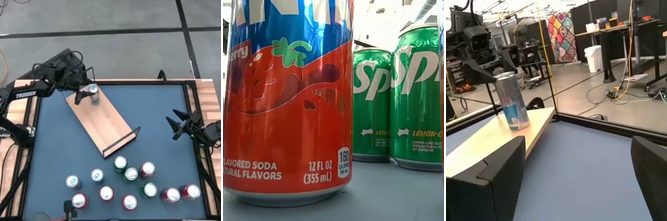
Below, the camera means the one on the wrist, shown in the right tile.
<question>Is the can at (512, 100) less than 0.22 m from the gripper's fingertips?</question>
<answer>No.</answer>
